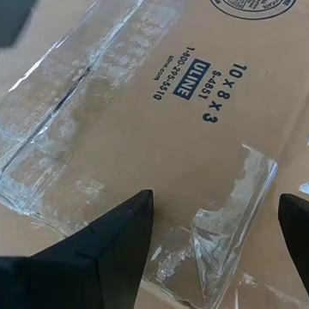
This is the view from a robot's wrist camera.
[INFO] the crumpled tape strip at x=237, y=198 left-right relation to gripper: Right
